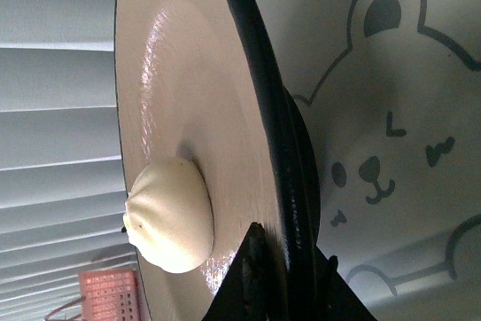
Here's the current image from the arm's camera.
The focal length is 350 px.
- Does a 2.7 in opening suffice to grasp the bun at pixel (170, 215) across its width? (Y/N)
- Y
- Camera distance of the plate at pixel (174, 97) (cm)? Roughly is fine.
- Roughly 19 cm.
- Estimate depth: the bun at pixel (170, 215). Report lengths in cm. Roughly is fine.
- Roughly 16 cm from the viewpoint.
